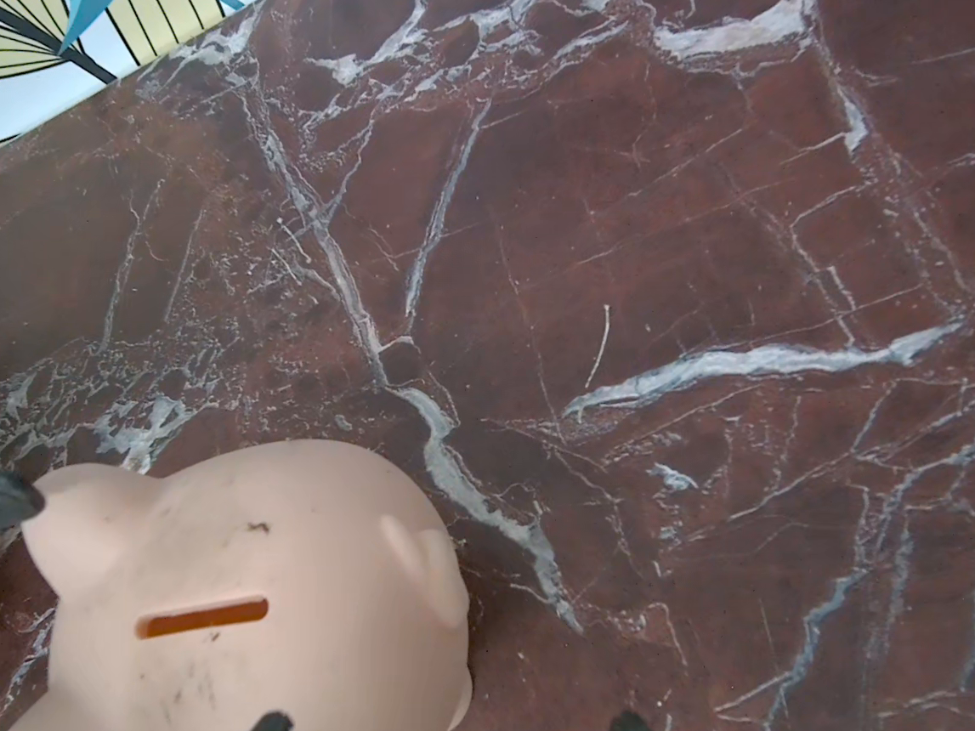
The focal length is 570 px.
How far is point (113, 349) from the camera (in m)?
0.31
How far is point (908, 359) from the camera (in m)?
0.19
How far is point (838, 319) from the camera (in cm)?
20.3
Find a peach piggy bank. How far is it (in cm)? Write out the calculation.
Position in the image: (257, 584)
Endpoints: (50, 664), (466, 618)
Size in the image = sqrt((466 - 50)**2 + (664 - 618)**2) = 419 px
Actual size ~ 9.9 cm
Depth = focal length * actual size / size in the image = 570 * 9.9 / 419 = 13.5 cm
